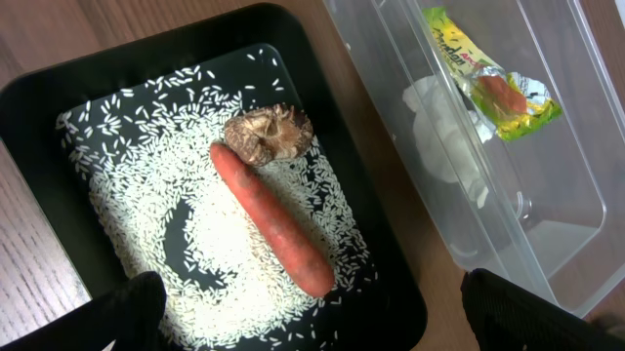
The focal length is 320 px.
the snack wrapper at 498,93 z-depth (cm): 24
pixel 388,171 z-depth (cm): 28
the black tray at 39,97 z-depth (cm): 19
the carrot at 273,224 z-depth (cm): 22
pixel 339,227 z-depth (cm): 26
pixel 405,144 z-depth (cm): 27
